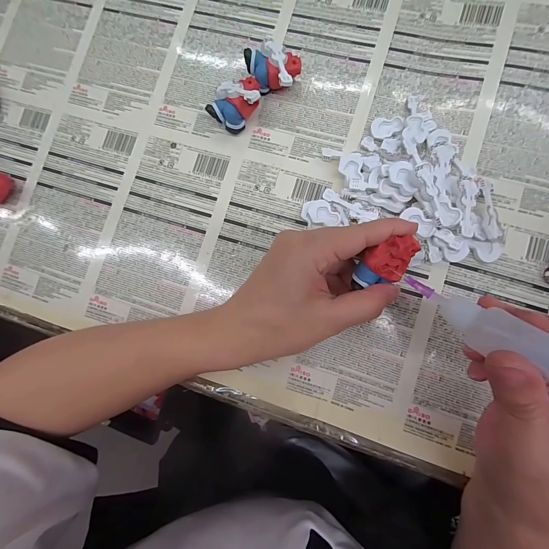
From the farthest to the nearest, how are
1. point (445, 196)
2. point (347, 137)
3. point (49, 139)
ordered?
point (49, 139) → point (347, 137) → point (445, 196)

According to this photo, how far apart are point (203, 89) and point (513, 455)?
13.55 inches

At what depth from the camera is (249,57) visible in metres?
0.246

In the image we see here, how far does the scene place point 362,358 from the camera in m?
0.233

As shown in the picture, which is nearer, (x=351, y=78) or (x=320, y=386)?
(x=320, y=386)

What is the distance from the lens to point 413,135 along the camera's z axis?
9.06 inches

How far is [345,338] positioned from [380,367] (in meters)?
0.035

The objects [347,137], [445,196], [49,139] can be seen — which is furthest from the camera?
[49,139]

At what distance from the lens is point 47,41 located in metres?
0.298

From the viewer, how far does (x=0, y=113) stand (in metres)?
0.294

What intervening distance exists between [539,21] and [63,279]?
46.8cm

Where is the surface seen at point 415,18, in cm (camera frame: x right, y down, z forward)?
(12.6, -22.9, 25.8)

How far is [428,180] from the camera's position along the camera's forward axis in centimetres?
21.9

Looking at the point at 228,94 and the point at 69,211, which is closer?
the point at 228,94

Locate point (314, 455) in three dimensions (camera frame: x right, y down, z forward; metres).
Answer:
(0.047, 0.217, 0.343)

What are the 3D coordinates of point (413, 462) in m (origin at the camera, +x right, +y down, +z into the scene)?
(0.106, 0.143, 0.219)

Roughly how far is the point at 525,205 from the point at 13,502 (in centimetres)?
39.8

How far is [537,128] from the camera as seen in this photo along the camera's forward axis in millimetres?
231

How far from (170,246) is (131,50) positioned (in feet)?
0.666

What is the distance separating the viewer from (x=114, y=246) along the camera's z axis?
0.265 m

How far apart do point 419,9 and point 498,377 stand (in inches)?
12.30

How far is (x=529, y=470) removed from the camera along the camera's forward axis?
0.421ft

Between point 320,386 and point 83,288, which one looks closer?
point 320,386
